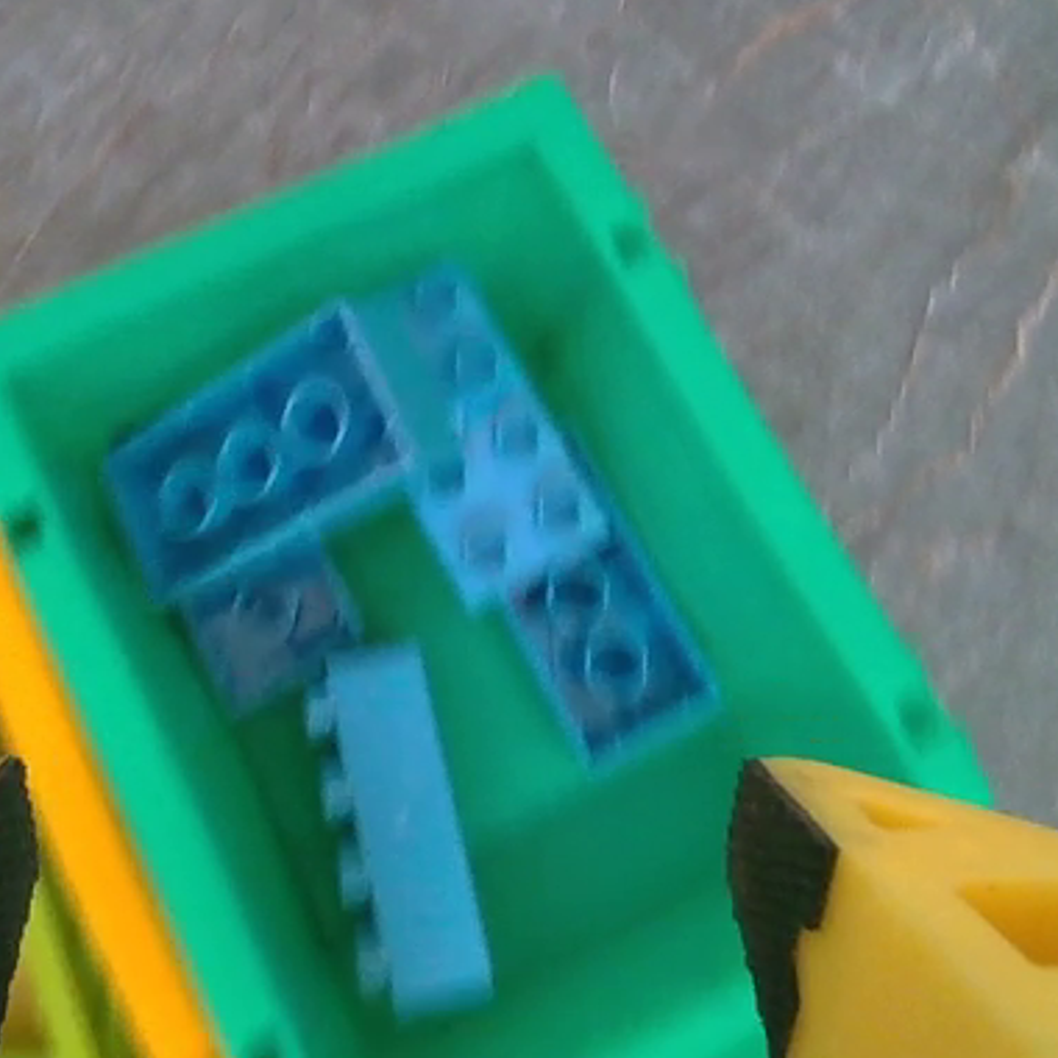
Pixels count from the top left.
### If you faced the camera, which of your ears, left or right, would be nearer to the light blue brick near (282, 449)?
Right

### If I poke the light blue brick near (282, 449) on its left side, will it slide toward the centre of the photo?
Yes

